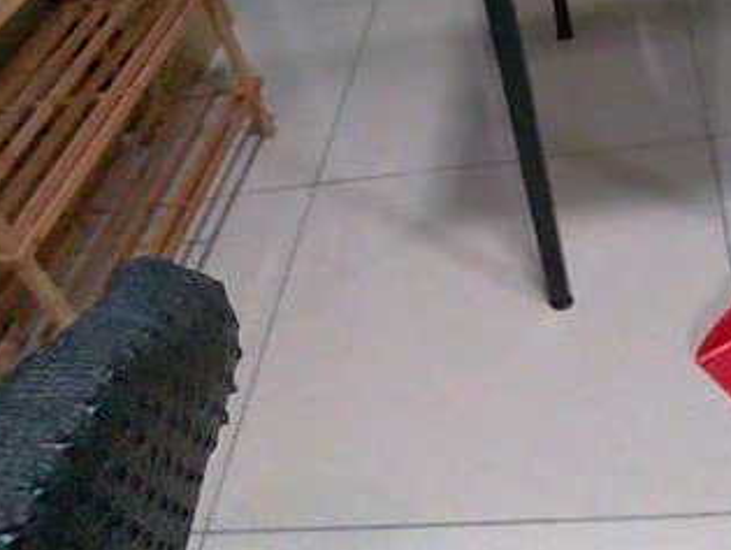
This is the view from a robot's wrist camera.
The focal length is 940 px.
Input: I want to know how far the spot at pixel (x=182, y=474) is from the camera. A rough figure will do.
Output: About 87 millimetres.
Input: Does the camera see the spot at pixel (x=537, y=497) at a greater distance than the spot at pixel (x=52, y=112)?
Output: No.
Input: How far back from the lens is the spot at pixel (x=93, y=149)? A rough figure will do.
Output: About 1072 millimetres.
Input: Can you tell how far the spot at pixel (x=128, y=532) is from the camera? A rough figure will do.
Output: About 75 millimetres.
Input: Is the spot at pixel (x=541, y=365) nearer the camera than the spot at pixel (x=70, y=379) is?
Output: No.
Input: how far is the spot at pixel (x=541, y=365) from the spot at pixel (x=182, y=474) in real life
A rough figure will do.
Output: About 952 millimetres.
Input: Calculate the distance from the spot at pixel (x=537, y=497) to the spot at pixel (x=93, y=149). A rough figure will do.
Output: About 612 millimetres.
